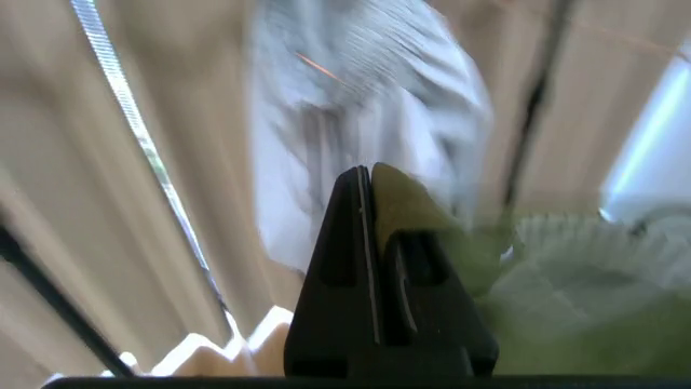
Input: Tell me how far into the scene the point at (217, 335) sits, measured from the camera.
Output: 0.943 m
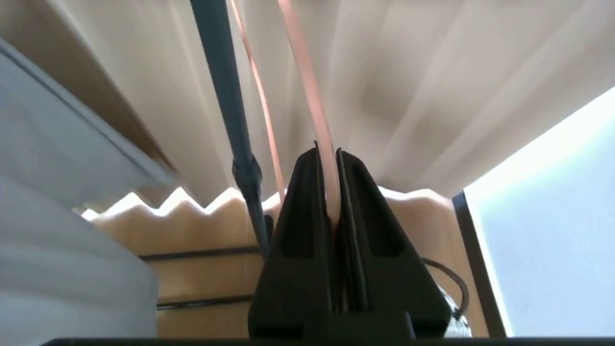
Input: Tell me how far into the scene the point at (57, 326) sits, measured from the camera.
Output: 0.394 m
